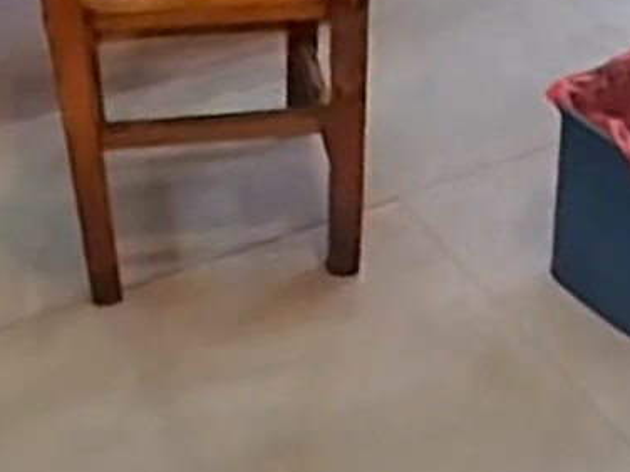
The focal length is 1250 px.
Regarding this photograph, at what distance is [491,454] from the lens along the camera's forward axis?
1.411 m

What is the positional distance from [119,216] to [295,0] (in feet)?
1.490

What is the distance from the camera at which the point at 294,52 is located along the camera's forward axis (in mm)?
1810

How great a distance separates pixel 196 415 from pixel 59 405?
0.160 meters

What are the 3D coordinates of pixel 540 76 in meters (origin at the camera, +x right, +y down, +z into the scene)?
(0.352, -0.251, 1.928)

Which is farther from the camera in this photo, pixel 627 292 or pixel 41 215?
pixel 41 215

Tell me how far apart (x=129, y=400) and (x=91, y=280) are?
0.737ft

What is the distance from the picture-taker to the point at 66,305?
163.4 centimetres

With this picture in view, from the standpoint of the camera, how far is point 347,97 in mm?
1469

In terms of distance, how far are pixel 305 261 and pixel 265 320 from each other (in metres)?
0.141

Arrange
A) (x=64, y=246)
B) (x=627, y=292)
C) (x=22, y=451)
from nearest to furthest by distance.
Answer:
1. (x=22, y=451)
2. (x=627, y=292)
3. (x=64, y=246)

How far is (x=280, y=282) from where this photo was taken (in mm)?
1662

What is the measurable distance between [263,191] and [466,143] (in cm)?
31.7

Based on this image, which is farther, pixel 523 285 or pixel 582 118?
pixel 523 285

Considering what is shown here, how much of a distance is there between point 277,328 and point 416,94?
0.501m

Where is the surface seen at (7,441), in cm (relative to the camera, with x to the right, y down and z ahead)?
(-33.4, 22.4, 140.3)

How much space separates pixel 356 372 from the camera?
1.502m

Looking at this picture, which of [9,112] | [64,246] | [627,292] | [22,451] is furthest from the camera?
[9,112]

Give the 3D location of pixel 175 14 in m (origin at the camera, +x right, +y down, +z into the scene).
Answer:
(-0.158, -0.253, 1.437)

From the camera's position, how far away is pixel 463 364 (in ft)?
5.002

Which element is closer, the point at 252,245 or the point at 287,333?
the point at 287,333

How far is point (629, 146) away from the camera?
1.408 m

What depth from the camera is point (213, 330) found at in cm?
157.4
